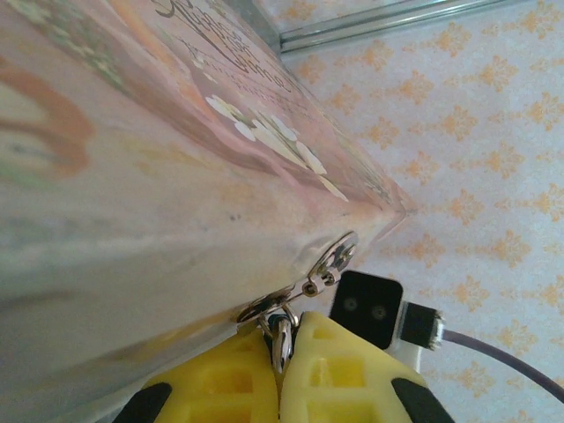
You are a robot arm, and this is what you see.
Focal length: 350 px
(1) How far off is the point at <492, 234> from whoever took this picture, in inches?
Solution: 22.1 inches
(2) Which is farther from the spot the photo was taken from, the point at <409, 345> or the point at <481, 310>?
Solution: the point at <481, 310>
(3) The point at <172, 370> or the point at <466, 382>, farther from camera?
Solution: the point at <466, 382>
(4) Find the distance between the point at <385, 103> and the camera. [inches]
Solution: 24.5 inches
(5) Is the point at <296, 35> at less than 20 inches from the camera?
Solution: nope
